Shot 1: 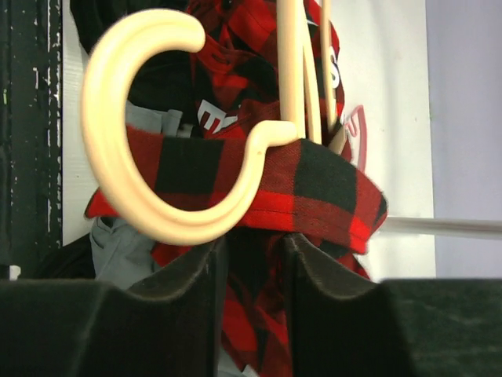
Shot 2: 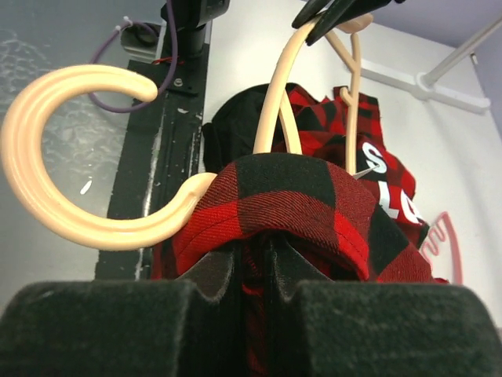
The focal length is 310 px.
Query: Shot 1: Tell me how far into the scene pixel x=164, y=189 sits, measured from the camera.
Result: 13.3 cm
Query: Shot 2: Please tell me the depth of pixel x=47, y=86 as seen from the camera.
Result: 9.6 cm
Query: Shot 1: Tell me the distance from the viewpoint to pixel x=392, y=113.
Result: 61.4 cm
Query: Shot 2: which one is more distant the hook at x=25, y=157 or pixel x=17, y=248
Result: pixel x=17, y=248
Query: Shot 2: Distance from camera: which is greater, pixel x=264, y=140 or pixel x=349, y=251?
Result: pixel x=264, y=140
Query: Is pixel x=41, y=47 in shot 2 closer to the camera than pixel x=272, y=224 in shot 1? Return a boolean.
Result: false
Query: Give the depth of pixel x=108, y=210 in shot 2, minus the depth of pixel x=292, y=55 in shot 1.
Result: 27.0 cm
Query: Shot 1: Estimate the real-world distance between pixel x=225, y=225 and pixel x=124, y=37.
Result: 6.4 cm
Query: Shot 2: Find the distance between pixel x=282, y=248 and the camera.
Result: 10.4 cm
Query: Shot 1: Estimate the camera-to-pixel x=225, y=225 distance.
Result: 10.8 cm
